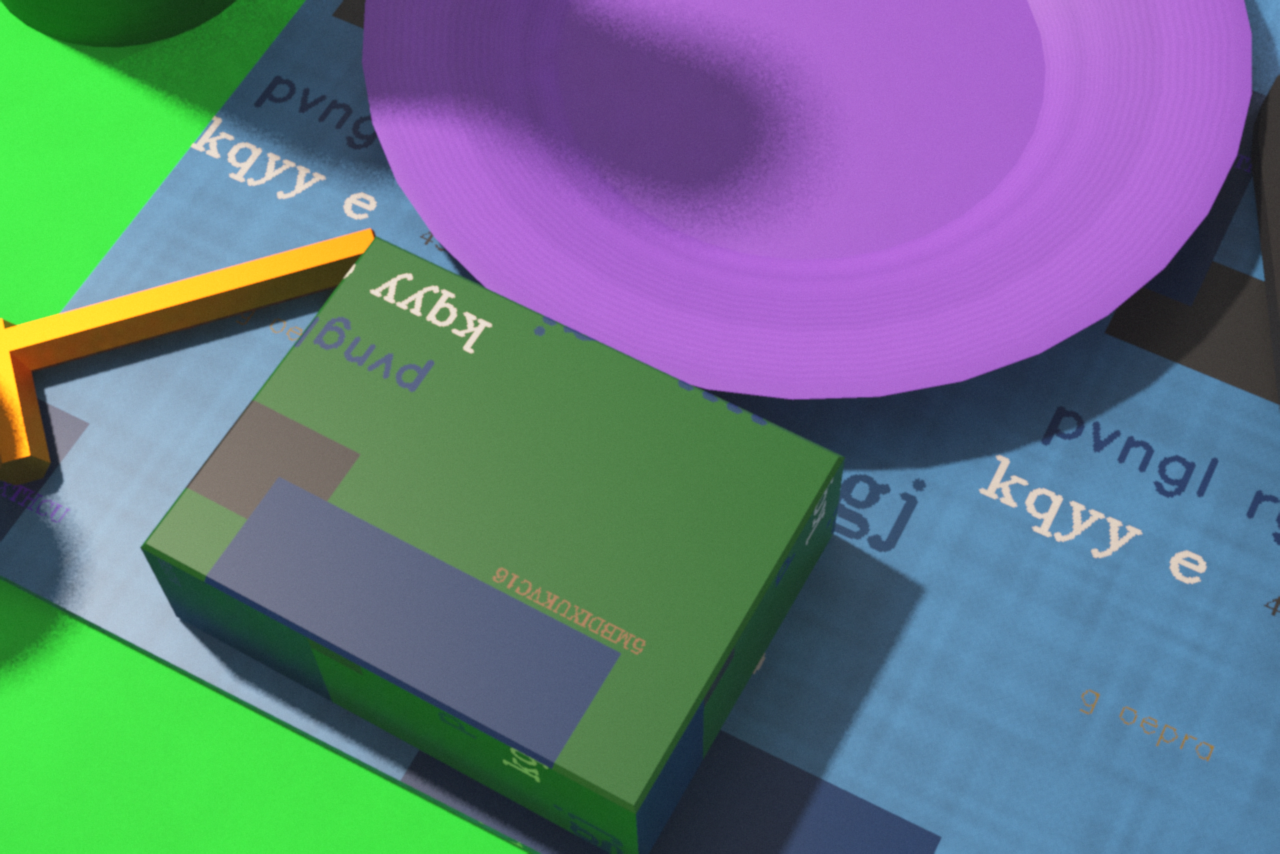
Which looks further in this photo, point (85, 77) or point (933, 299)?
point (85, 77)

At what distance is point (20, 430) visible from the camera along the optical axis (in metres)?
0.352

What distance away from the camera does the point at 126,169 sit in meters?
0.393

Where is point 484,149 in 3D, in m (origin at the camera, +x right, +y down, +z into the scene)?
(-0.029, -0.051, 0.376)

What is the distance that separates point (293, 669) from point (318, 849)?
0.029 metres

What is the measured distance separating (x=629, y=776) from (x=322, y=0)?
0.612 feet

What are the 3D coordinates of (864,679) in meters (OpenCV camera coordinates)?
(0.037, 0.041, 0.335)

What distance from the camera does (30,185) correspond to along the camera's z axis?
0.391 meters

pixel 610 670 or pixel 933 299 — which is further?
pixel 933 299

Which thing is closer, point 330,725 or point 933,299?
point 330,725

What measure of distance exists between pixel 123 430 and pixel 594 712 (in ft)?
0.362

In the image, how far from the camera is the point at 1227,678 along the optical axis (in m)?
0.334

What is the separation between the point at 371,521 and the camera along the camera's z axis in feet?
1.050

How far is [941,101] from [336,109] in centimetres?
11.6

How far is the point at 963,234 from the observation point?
0.371 m

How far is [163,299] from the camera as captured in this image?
0.365 meters

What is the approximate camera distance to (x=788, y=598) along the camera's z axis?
33.5 centimetres
